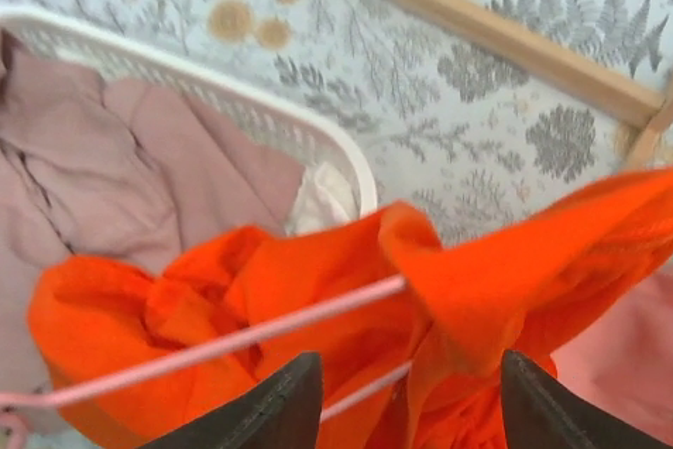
Compute the distance along the gripper's forward axis from the finger tips to the dusty-pink cloth located at 127,171. No need to be exact. Answer: 0.22 m
Say whether the white basket located at 278,124 is left of the gripper. (Y/N) Answer: Y
lateral delta fingertips to the dusty-pink cloth located at 127,171
No need to be exact. Answer: Left: 0.19 m
How far should the end effector advance along its axis to be level with the white basket located at 278,124? No need to be exact. Answer: 0.26 m
